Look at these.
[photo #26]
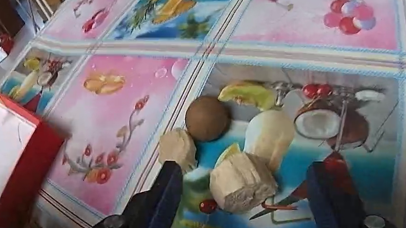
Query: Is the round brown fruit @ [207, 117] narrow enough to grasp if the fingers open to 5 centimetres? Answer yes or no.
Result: yes
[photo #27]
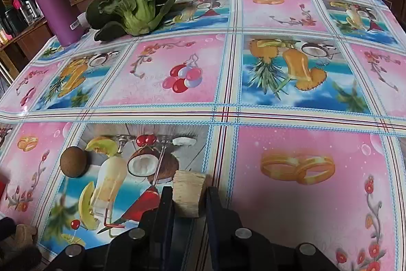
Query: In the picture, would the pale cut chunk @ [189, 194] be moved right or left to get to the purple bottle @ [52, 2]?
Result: left
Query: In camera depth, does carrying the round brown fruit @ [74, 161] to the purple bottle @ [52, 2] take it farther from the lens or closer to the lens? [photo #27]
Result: farther
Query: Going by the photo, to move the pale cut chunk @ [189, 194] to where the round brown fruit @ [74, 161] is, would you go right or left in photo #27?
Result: left
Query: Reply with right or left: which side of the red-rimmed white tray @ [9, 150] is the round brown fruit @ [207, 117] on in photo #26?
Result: right
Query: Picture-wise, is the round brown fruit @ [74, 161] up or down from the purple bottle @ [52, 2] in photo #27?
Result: down
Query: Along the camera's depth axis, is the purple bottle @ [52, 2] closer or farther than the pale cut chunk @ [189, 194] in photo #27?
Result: farther
